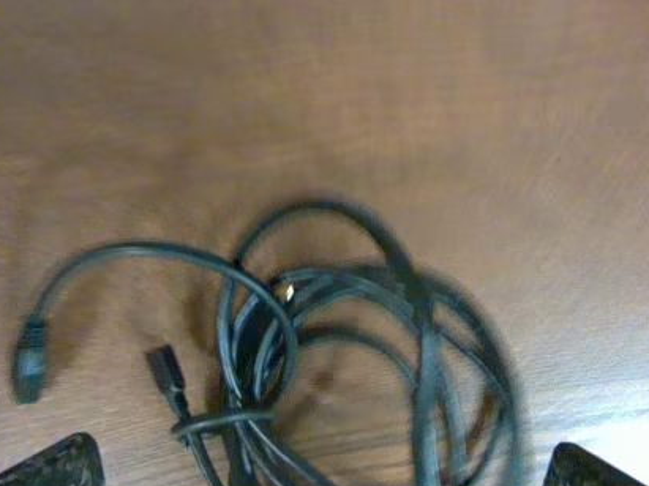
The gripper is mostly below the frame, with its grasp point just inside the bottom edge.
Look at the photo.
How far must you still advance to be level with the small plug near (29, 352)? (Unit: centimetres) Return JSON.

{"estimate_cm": 10.7}

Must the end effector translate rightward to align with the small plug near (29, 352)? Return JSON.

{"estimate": false}

